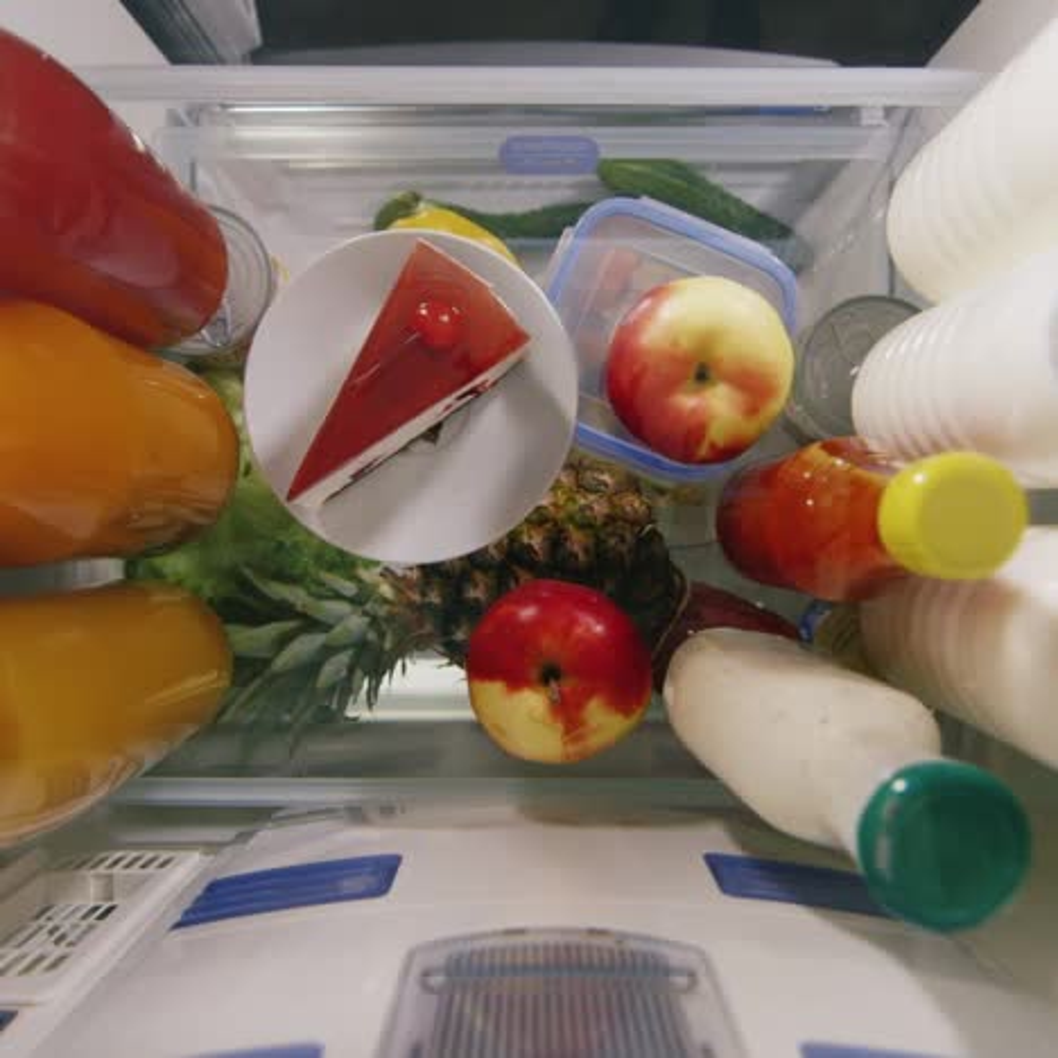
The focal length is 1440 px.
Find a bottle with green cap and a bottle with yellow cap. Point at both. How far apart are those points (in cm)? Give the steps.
Bottle with green cap: pixel (851, 774), depth ≈ 49.2 cm
Bottle with yellow cap: pixel (869, 518), depth ≈ 55.5 cm
Difference across the image ≈ 9.1 cm
Depth difference = 55.5 - 49.2 = 6.3 cm
Distance = √(difference across the image² + depth difference²) = √(9.1² + 6.3²) = 11.1 cm
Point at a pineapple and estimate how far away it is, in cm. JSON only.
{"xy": [387, 611], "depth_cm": 70.0}
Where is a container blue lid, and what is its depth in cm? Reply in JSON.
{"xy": [701, 238], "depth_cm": 71.1}
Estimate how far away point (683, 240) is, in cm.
71.7
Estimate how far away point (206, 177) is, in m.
0.769
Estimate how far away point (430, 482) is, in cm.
62.0
